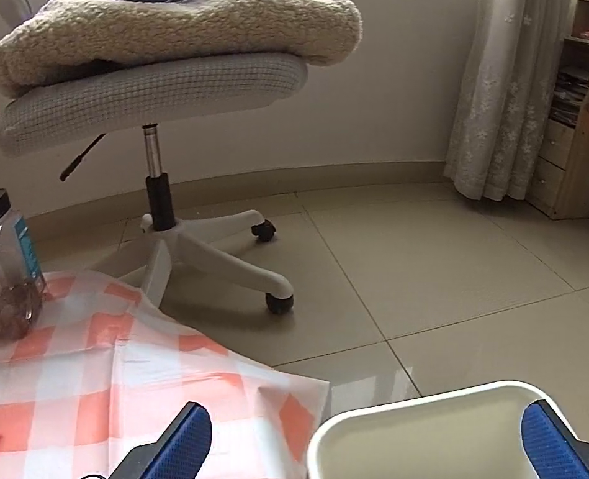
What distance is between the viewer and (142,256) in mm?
790

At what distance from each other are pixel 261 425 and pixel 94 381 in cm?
17.4

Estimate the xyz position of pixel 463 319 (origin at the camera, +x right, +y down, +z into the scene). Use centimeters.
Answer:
(36.5, 16.9, 75.9)

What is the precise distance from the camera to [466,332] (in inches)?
28.52

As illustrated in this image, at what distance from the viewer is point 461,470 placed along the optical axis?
31.3cm

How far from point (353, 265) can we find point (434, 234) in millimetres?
315

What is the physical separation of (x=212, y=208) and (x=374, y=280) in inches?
25.25

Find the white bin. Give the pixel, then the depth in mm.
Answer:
[431,453], 297 mm

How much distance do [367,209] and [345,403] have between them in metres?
0.758

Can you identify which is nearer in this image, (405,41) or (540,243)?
(540,243)

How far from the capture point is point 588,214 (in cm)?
125.5

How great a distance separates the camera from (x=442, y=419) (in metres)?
0.287

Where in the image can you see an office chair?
[158,92]

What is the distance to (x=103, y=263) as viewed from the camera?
0.803m

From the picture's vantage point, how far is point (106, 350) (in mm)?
349

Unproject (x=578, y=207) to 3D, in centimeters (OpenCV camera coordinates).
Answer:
(110.7, -17.2, 122.2)

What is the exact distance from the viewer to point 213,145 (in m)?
1.241

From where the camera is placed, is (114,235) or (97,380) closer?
(97,380)

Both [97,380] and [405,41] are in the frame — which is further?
[405,41]
